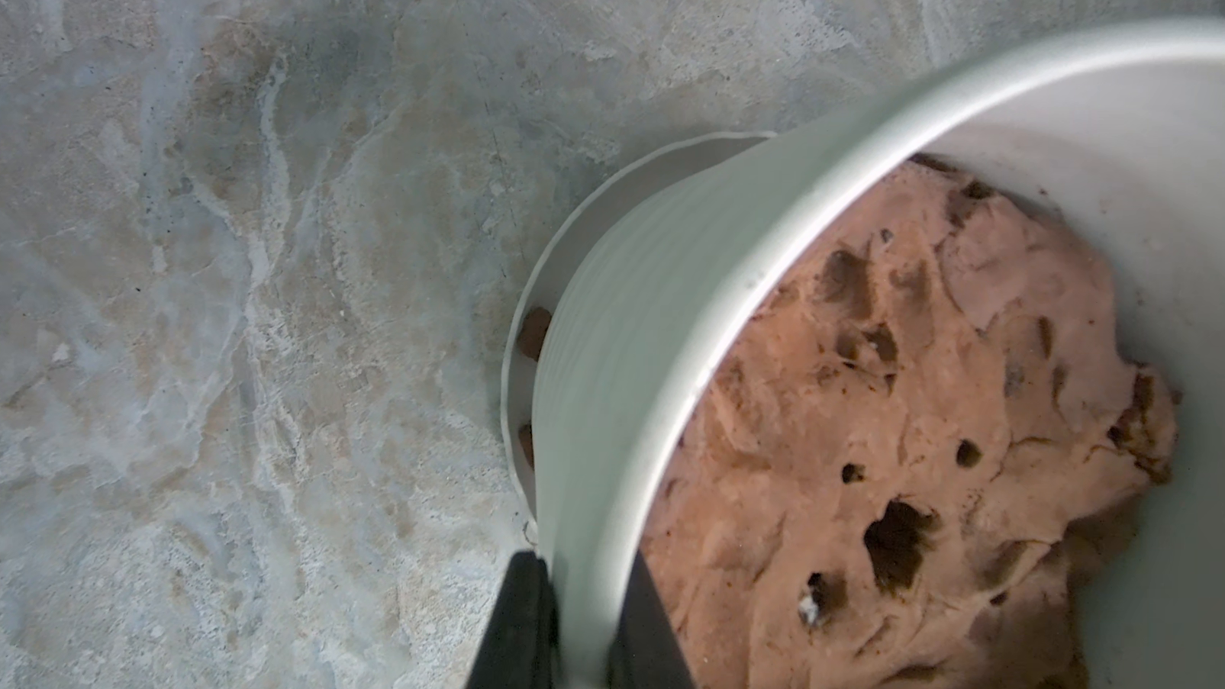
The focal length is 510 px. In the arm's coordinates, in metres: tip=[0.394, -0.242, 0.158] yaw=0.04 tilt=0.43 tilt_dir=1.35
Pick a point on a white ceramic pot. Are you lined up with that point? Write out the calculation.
White ceramic pot: at (1149, 130)
Spot straight below the gripper: (580, 569)
Gap right in the picture ≈ 0.099 m
Gap up in the picture ≈ 0.074 m
Picture right, in the arm's axes = (cos(yaw), sin(yaw)) = (cos(0.04), sin(0.04)) = (0.999, 0.040)
Picture up, in the arm's axes = (-sin(yaw), cos(yaw)) = (-0.040, 0.999)
Move = gap right × picture right + gap up × picture up = 0.099 × (0.999, 0.040) + 0.074 × (-0.040, 0.999) = (0.096, 0.078) m
Goal = tip + move = (0.394, -0.242) + (0.096, 0.078) = (0.490, -0.164) m
Distance to move = √(0.096² + 0.078²) = 0.124 m
Lined up (within 0.02 m)? 0.124 ≥ 0.02, so no
